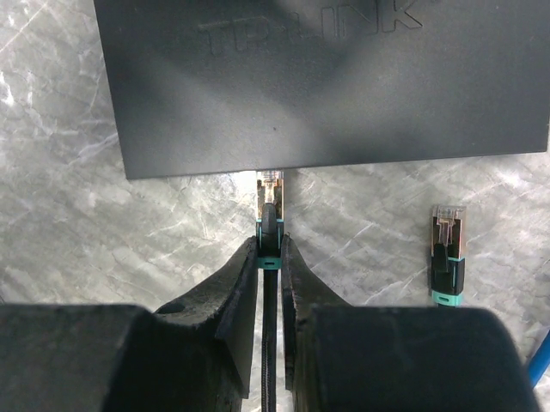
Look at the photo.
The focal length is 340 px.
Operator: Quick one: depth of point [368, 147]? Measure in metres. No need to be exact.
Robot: Around 0.12 m.
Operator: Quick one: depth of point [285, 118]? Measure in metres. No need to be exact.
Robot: Around 0.13 m.
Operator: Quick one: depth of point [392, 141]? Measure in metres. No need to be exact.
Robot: Around 0.12 m.
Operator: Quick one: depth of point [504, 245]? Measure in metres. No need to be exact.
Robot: Around 0.15 m.
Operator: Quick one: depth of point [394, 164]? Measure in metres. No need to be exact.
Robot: Around 0.15 m.
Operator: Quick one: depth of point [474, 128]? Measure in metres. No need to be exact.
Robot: Around 0.12 m.
